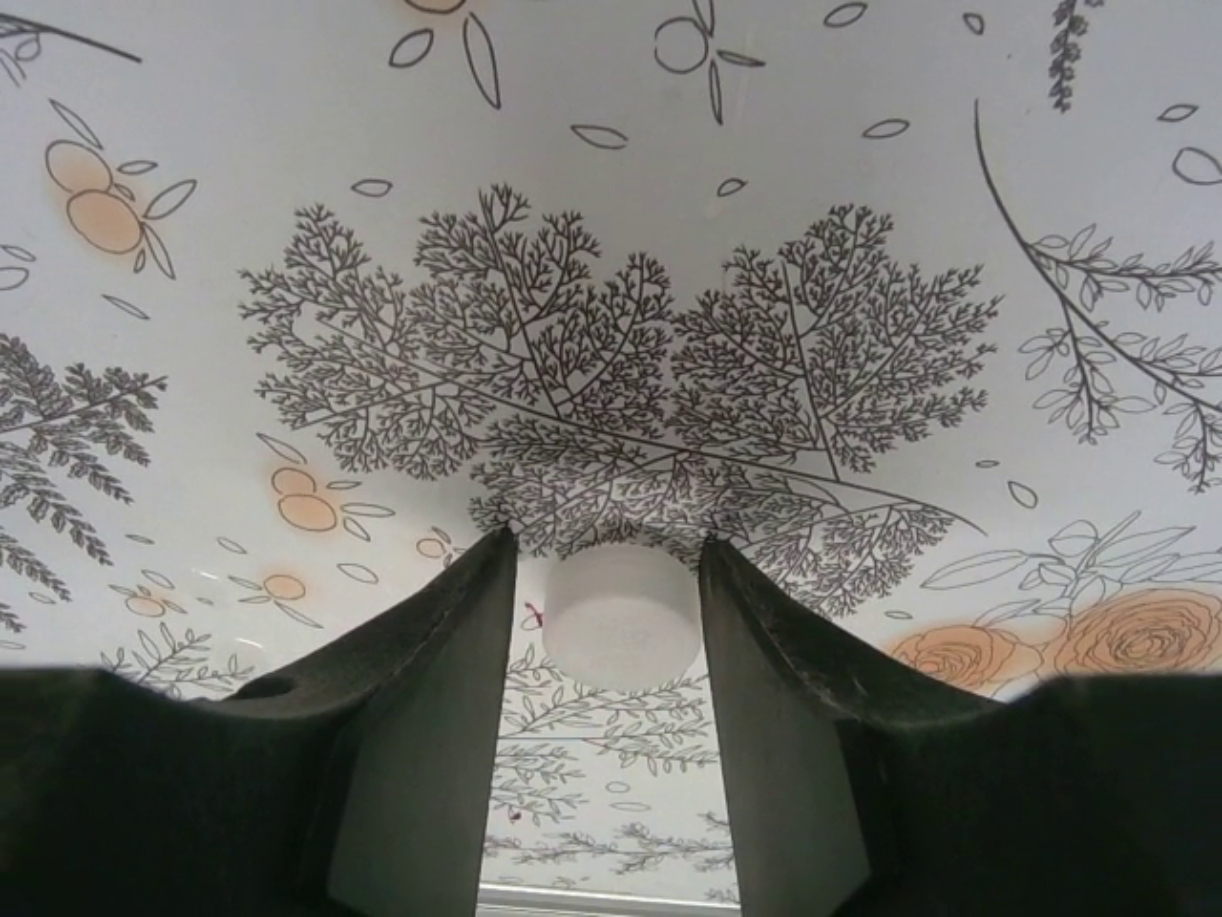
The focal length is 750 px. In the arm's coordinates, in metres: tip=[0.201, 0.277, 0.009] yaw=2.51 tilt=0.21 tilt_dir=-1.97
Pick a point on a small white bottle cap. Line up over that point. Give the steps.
Small white bottle cap: pixel (621, 616)
Where the gripper would land: (605, 552)
Error right in the picture: about 0.004 m
Error up in the picture: about -0.008 m
Picture right, in the arm's axes = (cos(yaw), sin(yaw)) = (cos(2.51), sin(2.51)) = (-0.807, 0.590)
Picture up, in the arm's axes = (-sin(yaw), cos(yaw)) = (-0.590, -0.807)
Move = error right * picture right + error up * picture up = 0.004 * (-0.807, 0.590) + (-0.008) * (-0.590, -0.807) = (0.001, 0.009) m
Target = tip + move = (0.201, 0.277) + (0.001, 0.009) = (0.202, 0.286) m
Distance to move = sqrt(0.001^2 + 0.009^2) = 0.009 m
Already lined up (within 0.02 m)? 0.009 < 0.02, so yes
